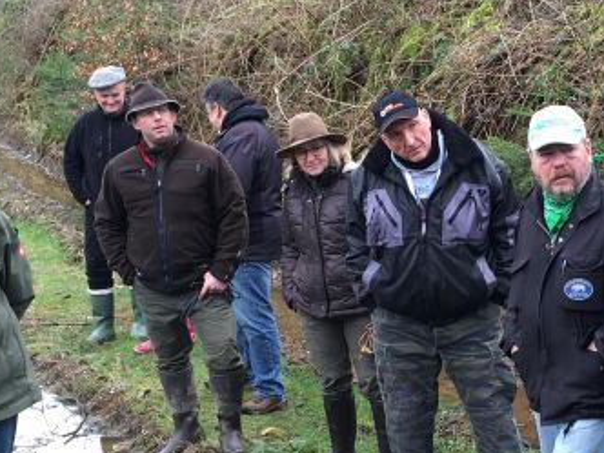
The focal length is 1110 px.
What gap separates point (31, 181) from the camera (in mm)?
18816

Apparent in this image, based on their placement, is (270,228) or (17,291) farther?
(270,228)

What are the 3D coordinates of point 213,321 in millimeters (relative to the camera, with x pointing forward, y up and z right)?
(7013, -588, -535)

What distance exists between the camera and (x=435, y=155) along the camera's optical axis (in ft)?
17.4

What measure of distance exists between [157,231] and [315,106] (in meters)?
5.75

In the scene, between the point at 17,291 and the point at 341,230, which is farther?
the point at 341,230

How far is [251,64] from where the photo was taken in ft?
47.2

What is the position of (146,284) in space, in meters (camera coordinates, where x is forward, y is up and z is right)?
(7.09, -0.37, -0.95)

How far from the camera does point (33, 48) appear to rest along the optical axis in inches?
991

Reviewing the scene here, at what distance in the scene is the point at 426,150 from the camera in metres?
5.23

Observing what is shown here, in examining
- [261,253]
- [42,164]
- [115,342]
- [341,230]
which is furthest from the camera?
[42,164]

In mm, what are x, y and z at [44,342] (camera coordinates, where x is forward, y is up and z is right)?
(10077, -1022, -2208)

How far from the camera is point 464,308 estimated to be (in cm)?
525

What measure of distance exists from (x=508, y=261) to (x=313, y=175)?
1.60 meters

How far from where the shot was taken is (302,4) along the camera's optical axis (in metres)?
13.2

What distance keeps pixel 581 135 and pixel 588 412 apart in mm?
1121

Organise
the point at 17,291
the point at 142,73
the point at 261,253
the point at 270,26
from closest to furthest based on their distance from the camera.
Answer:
the point at 17,291 < the point at 261,253 < the point at 270,26 < the point at 142,73

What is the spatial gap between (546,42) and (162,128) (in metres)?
4.17

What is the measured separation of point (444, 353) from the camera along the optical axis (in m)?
5.43

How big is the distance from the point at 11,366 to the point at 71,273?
7.69 meters

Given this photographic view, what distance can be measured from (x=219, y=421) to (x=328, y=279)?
136cm

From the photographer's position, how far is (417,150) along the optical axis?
520 centimetres
